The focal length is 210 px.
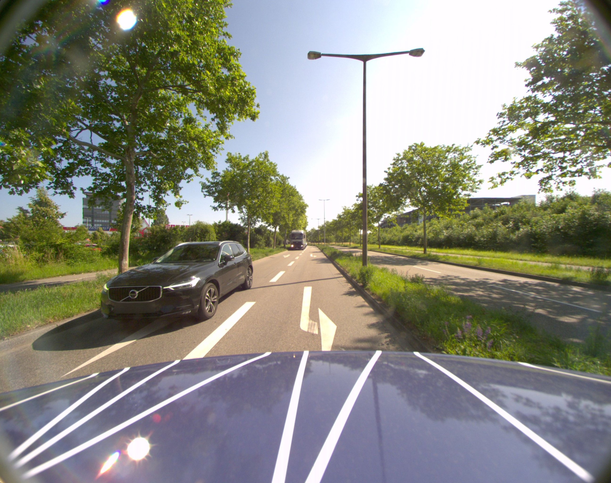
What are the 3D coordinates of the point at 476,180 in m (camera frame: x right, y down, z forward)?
(14.92, -5.55, 18.91)

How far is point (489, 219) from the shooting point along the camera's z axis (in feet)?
108

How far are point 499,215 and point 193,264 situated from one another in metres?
40.3

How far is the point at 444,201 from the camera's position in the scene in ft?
59.5

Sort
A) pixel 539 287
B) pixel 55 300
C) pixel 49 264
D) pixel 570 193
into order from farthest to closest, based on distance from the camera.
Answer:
pixel 570 193 > pixel 49 264 > pixel 539 287 > pixel 55 300

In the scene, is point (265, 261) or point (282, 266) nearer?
point (282, 266)

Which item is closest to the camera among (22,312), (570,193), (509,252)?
(22,312)

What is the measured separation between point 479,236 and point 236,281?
3488cm

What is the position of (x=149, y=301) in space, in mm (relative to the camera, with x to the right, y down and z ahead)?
(-2680, 977, 3658)

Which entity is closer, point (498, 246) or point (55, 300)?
point (55, 300)

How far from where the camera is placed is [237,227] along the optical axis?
3626 centimetres

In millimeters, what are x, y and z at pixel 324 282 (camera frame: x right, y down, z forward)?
(699, 1571, 8717)

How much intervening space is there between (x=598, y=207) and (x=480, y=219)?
14.2m

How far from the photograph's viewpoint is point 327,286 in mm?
8009

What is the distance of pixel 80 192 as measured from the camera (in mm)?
8964

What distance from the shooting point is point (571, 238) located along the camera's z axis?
17.8 m

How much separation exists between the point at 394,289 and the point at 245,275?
14.6ft

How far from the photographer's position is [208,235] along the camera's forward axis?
2583cm

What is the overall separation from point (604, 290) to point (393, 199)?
15942 millimetres

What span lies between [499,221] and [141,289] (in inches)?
1514

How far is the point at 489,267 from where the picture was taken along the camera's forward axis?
12.2 meters

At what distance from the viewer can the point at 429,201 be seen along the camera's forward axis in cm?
1995
